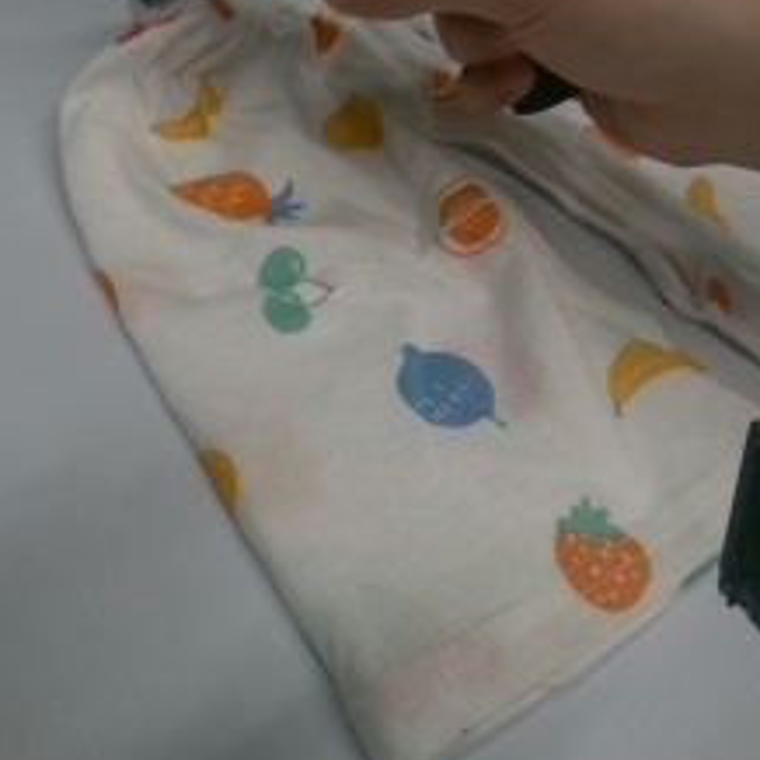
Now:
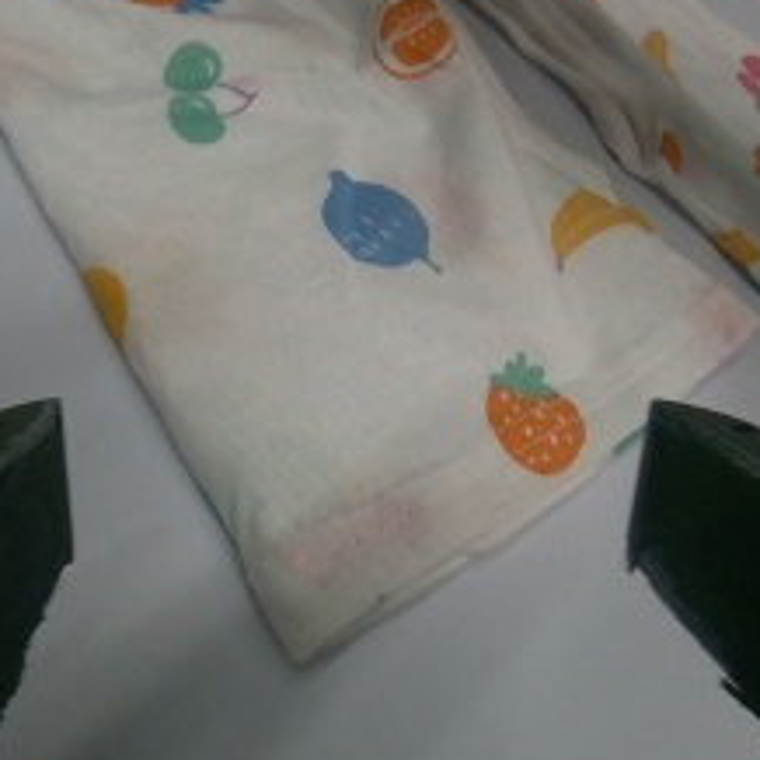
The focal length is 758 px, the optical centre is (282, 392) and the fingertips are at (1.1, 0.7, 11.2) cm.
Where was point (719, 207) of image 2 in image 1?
out of view
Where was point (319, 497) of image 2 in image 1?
[405, 640]
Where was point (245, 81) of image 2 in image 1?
[326, 275]
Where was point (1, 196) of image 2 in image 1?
[133, 396]
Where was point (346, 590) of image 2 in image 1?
[432, 724]
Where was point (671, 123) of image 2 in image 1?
[716, 269]
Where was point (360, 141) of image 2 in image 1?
[428, 315]
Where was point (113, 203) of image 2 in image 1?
[222, 392]
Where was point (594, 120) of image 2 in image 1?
[644, 270]
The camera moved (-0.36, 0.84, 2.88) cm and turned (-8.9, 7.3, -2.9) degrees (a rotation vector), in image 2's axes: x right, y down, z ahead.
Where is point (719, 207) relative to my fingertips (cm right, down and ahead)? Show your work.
Same point in image 1: out of view, so can't triangulate
Depth ≈ 22.6 cm
Right of the camera ≈ 13.2 cm
Down from the camera ≈ -5.6 cm
Offset = (right, down, depth) − fingertips = (13.2, -5.6, 22.6) − (1.1, 0.7, 11.2) = (12.1, -6.3, 11.4) cm
Between the fingers? no
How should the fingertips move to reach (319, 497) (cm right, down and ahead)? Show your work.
Same point in image 1: (405, 640)
Lens distortion: small
Without the rotation = (405, 640) rotated by (8.9, -7.3, 2.9) degrees = (295, 516)
Disparity in x = 295 − 319 = -24 px
Pixels from centre = 295 − 282 = 13 px
Depth = (focal length × move right − pixels from centre × move ahead) / disparity = (758 × (-0.36) − 13 × 2.88) / (-24) = (-272.88 − 37.44) / (-24) = -310.32 / (-24) = 12.9 cm
Right of the camera = (x − centre x) × depth / focal length = (319 − 282) × 12.9 / 758 = 0.6 cm
Down from the camera = (y − centre y) × depth / focal length = (497 − 392) × 12.9 / 758 = 1.8 cm
Offset = (right, down, depth) − fingertips = (0.6, 1.8, 12.9) − (1.1, 0.7, 11.2) = (-0.5, 1.1, 1.7) cm
Between the fingers? maybe
